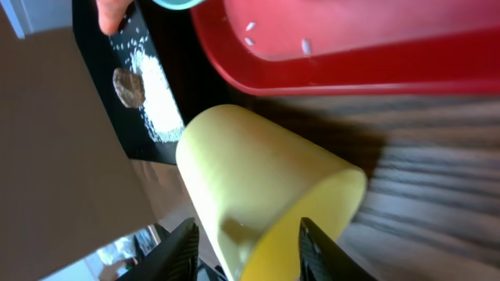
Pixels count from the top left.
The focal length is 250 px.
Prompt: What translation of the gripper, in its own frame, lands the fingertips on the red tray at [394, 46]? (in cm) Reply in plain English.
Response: It needs 5.0cm to the right, 6.4cm up and 2.0cm forward.

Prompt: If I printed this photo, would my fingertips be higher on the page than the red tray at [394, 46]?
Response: No.

